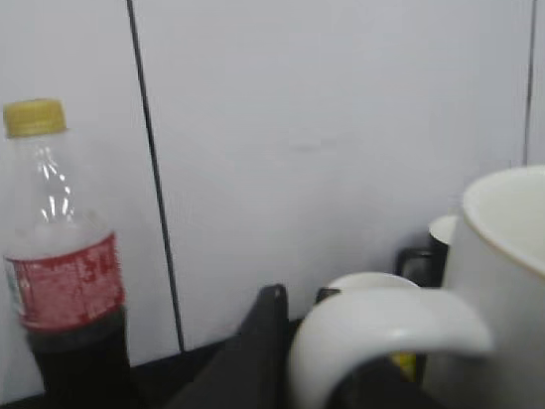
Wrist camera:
the cola bottle at [64, 287] camera range - 30.5 cm
the spot at [146, 380] → the cola bottle at [64, 287] length - 15.1 cm
the spot at [146, 380] camera distance - 41.9 cm
the spot at [138, 383] range from camera - 41.4 cm
3D dist the spot at [158, 367] to the spot at [305, 192] - 20.2 cm
the spot at [301, 134] observed depth - 43.9 cm
3D dist the spot at [138, 383] to the spot at [277, 118] - 25.1 cm
estimated depth of the spot at [277, 118] - 42.7 cm
